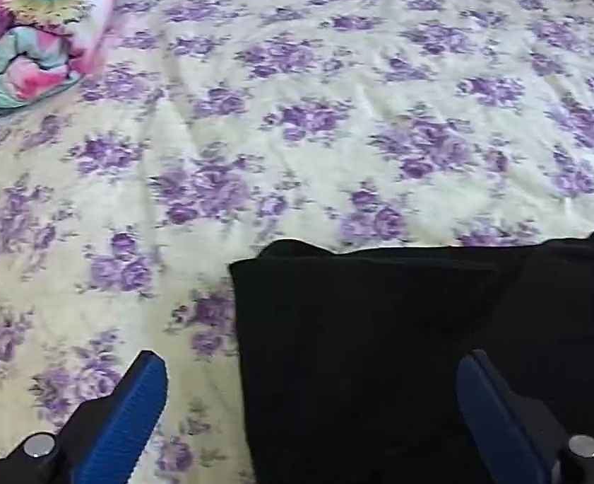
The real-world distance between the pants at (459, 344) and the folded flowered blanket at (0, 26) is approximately 44.3 cm.
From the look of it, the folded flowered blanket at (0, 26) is 29.7 cm from the camera.
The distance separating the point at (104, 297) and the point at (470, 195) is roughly 23.7 cm.
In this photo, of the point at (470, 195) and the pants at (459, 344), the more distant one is the point at (470, 195).
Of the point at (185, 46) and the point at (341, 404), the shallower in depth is the point at (341, 404).
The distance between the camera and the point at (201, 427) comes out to 20.0 cm.
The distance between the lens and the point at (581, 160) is 28.1 cm.
